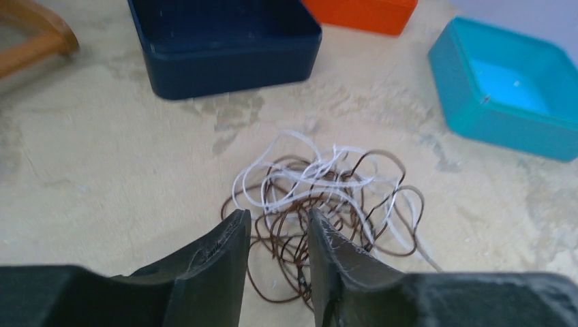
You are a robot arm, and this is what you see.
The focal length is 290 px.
Checking: how far is the knot located at (328, 197) from my camera right now?
The depth is 269mm.

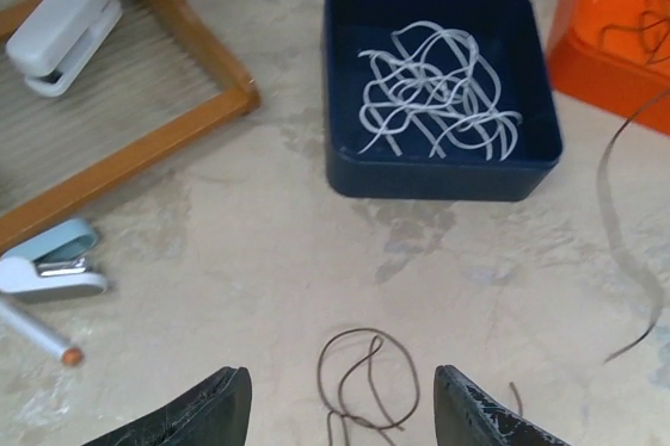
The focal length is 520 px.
Checking: how far is the navy tray located at (438, 179) from my camera right now?
The depth is 402mm.

